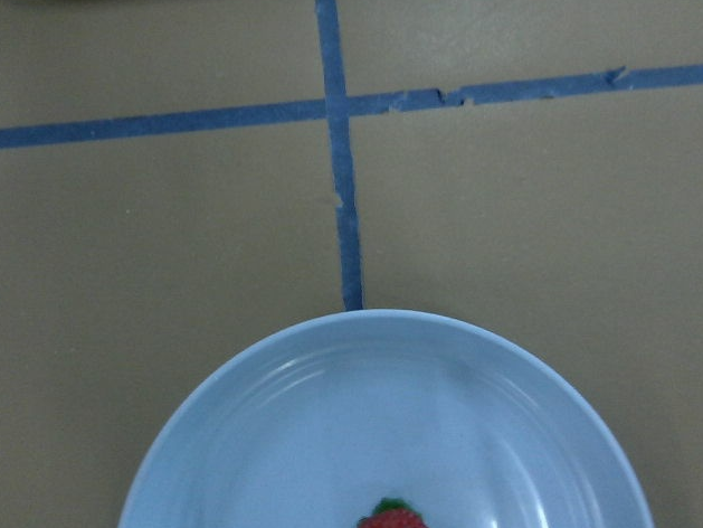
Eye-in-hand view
The 3D distance between the spot at pixel x=268, y=111 and the spot at pixel x=336, y=64 comes to 3.9 centimetres.
The direct distance between the spot at pixel x=672, y=444 and the spot at pixel x=276, y=478 works out to 16.4 centimetres.
Along the camera's viewing axis, the spot at pixel x=138, y=416 is 21.7 centimetres out.
The spot at pixel x=268, y=111 is at a depth of 23.6 centimetres.
The spot at pixel x=672, y=444 appears at a camera distance of 21.4 centimetres.
